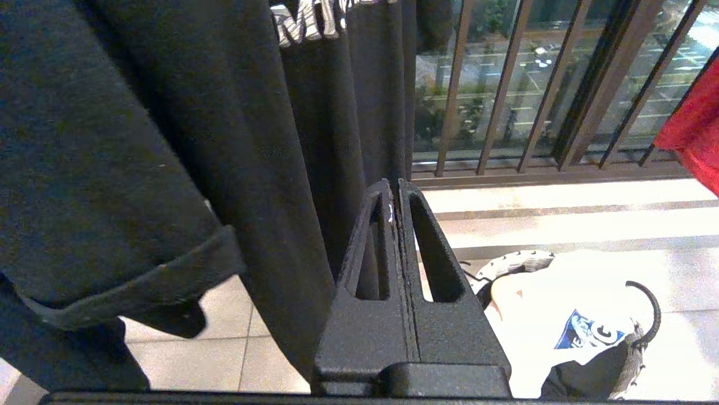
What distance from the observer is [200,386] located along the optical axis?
105.6 centimetres

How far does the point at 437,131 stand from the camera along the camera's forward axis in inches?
42.27

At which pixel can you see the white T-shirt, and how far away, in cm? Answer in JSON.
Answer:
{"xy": [561, 315], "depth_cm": 77.1}

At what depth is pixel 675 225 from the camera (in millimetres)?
1240

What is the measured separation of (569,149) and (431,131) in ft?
1.384

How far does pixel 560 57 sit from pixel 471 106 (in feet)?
0.787

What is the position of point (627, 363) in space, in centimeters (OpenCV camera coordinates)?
(55.5, 32.5, 74.7)

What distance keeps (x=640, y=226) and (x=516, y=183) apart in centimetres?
49.2

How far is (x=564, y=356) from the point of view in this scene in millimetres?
748

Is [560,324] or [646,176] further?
[646,176]

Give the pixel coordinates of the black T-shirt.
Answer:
(168, 140)

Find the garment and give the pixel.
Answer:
[694, 135]

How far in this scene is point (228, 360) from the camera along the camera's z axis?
1108mm

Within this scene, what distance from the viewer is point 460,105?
1016 millimetres

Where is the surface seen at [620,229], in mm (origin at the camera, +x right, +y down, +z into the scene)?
(897, 81, 1246)

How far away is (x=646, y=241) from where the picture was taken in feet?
4.222

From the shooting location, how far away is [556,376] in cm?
76.5

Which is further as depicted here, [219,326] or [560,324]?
[219,326]

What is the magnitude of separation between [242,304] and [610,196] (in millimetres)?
1230
